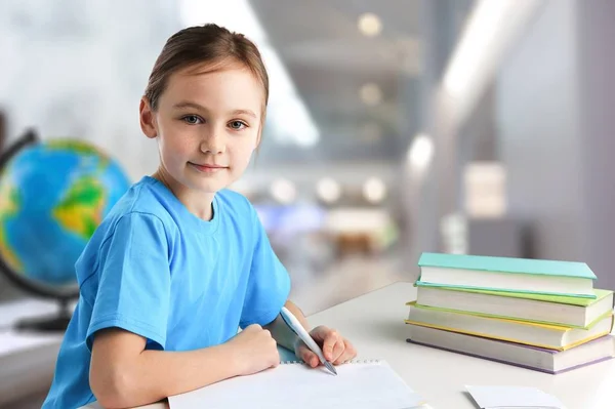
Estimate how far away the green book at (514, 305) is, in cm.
72.9
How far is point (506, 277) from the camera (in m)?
0.756
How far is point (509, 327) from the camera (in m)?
0.728
